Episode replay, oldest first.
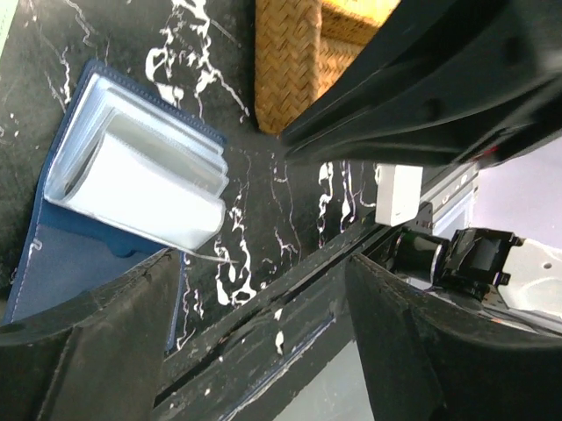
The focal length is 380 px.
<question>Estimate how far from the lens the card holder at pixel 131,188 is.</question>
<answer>I'd estimate 20.9 centimetres.</answer>
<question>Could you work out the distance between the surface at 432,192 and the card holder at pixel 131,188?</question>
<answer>~48.9 centimetres</answer>
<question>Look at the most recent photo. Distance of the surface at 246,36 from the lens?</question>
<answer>Estimated at 28.5 centimetres.</answer>
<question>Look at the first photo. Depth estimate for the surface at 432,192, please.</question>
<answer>That's 58.5 centimetres.</answer>
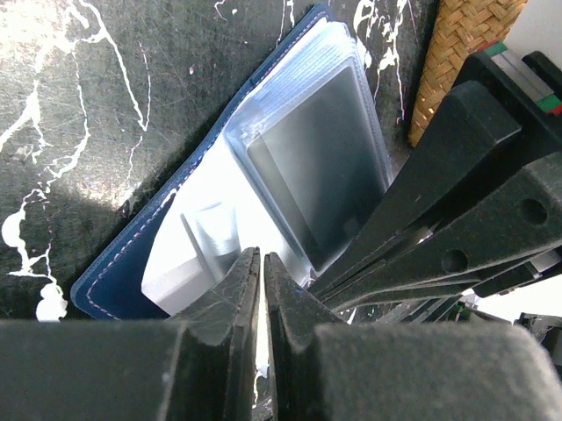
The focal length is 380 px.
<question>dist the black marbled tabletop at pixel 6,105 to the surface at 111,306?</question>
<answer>6.6 centimetres</answer>
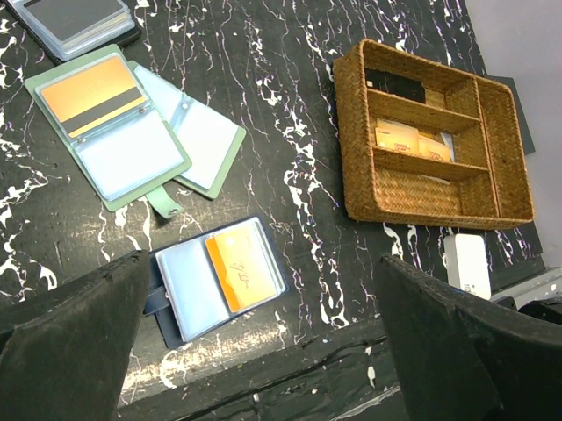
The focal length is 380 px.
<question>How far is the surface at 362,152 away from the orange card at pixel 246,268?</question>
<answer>It's about 21.8 centimetres.</answer>
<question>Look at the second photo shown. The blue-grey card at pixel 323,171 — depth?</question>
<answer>Depth: 16.1 centimetres.</answer>
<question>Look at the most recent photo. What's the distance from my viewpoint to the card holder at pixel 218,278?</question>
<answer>It's about 41.4 centimetres away.</answer>
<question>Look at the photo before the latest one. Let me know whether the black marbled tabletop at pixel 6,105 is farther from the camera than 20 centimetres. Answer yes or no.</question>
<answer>no</answer>
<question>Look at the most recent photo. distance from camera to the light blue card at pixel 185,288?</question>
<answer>Roughly 38.4 centimetres.</answer>
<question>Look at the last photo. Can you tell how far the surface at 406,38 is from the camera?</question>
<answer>Roughly 68.6 centimetres from the viewpoint.</answer>
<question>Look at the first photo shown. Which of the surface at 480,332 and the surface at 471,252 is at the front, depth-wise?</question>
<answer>It looks like the surface at 480,332 is nearer.</answer>
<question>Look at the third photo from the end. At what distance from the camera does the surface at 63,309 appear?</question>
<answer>Around 8.6 centimetres.</answer>
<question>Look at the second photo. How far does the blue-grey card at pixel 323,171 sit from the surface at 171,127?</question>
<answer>They're about 6.5 centimetres apart.</answer>
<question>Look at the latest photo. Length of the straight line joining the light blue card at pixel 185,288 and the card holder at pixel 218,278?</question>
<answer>roughly 4.3 centimetres</answer>
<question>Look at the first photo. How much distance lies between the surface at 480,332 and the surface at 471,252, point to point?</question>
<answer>40.6 centimetres</answer>
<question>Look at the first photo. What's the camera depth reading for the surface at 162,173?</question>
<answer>I'd estimate 22.0 centimetres.</answer>
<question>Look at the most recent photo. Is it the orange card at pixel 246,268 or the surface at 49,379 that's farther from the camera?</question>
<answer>The orange card at pixel 246,268 lies farther out.</answer>
